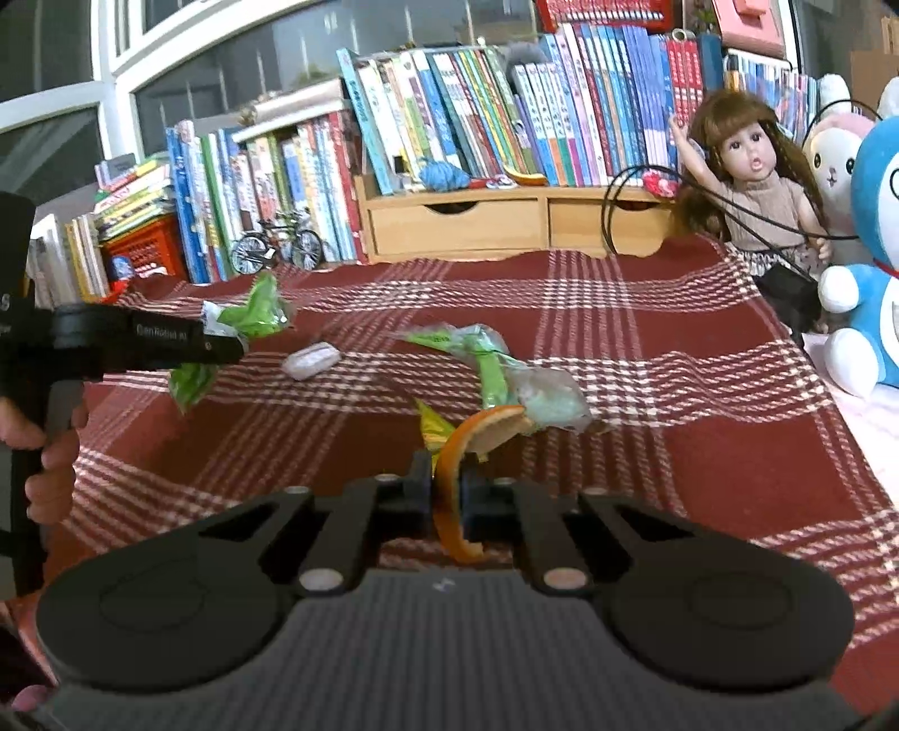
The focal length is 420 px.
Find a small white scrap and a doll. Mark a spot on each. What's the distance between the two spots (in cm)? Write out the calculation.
Small white scrap: at (304, 364), depth ≈ 32.4 cm
Doll: at (753, 166), depth ≈ 31.6 cm
Gap across the image ≈ 48.3 cm
Depth gap = 32.4 − 31.6 = 0.8 cm
Straight-line distance = √(gap across the image² + depth gap²) = √(48.3² + 0.8²) = 48.3 cm
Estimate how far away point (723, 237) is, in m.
0.411
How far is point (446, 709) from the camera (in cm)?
3.3
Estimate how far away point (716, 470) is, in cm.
18.8
